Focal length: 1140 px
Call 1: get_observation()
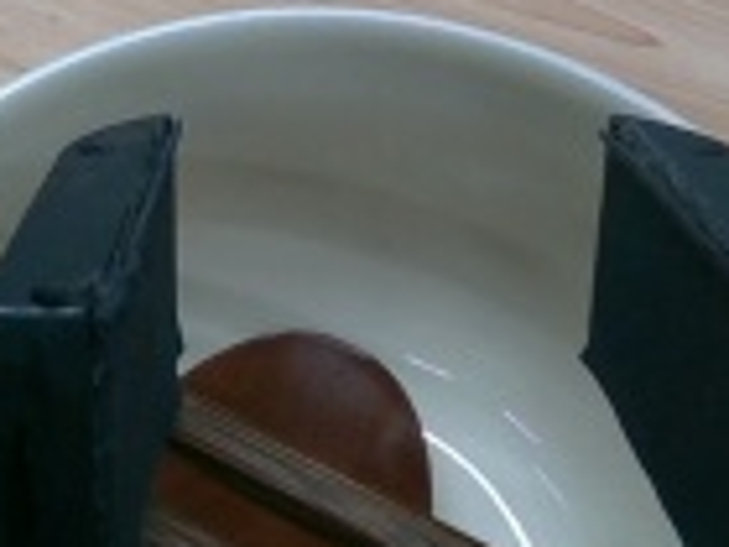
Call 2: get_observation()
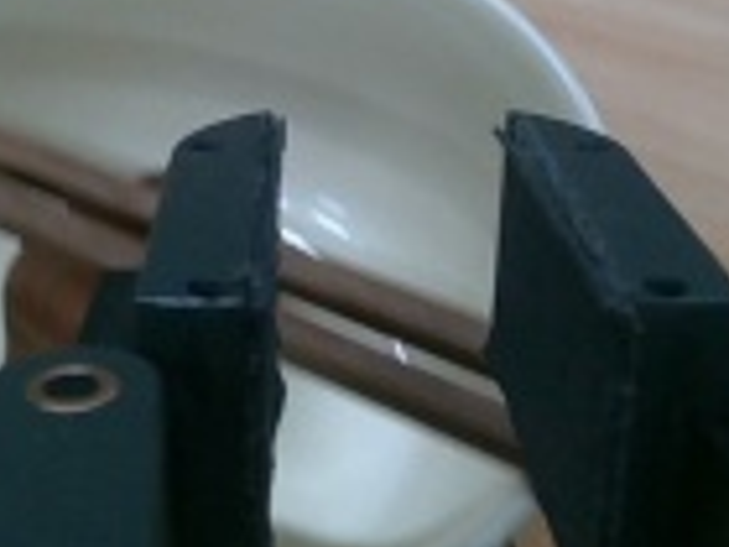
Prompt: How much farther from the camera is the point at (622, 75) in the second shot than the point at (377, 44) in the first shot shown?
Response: 0.119 m

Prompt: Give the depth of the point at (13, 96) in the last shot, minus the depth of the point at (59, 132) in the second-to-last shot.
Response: 0.058 m

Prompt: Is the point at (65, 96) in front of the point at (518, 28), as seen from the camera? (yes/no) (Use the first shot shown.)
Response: yes

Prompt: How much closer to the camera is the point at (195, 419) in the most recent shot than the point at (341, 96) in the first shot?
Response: 0.067 m

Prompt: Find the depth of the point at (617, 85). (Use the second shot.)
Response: 0.257 m

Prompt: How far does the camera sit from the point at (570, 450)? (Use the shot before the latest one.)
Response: 0.164 m

